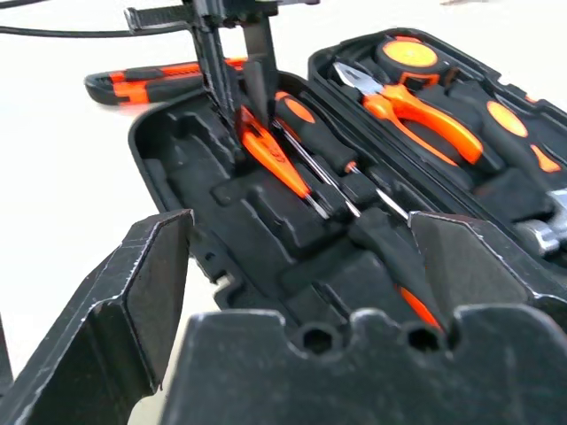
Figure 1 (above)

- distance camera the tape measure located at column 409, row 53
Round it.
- Approx. 12 inches
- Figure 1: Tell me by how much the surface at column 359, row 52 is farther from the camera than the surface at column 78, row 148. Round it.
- Approx. 2 inches
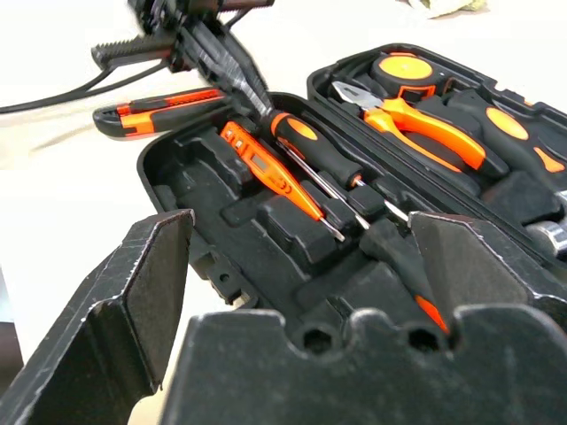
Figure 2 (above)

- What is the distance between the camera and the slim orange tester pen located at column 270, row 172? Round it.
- Approx. 9 inches
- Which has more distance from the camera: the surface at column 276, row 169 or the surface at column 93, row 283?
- The surface at column 276, row 169
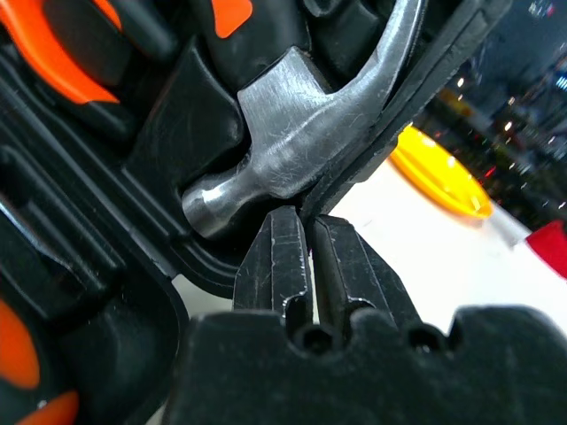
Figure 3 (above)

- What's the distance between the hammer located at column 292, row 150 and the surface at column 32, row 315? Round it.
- Approx. 4 inches
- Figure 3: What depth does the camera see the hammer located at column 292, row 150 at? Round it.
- Approx. 4 inches
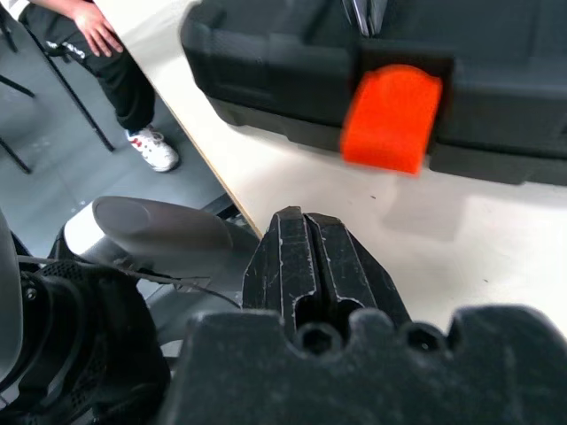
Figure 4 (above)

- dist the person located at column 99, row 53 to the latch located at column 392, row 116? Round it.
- Approx. 41 inches
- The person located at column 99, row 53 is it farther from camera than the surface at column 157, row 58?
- Yes
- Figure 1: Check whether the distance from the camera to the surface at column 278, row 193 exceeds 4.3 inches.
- Yes
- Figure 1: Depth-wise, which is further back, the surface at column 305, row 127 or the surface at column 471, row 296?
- The surface at column 305, row 127
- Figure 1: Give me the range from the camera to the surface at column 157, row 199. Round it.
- Approx. 8 inches
